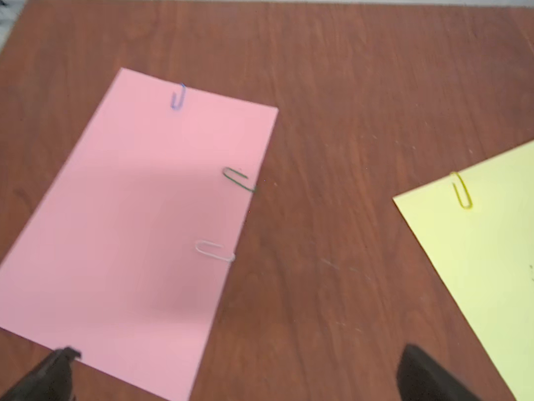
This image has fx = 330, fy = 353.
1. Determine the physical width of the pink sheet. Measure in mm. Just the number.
157
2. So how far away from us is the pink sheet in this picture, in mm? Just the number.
251
